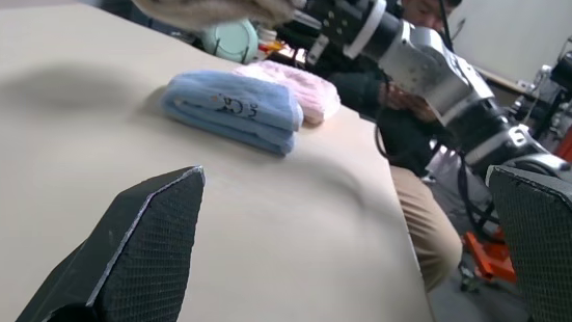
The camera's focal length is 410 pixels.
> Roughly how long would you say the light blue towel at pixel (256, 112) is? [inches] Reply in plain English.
The estimate for the length of the light blue towel at pixel (256, 112) is 6.1 inches.
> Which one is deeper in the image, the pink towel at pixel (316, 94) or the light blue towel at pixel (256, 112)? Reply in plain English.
Comparing how far the light blue towel at pixel (256, 112) and the pink towel at pixel (316, 94) are from the camera, the farther is the pink towel.
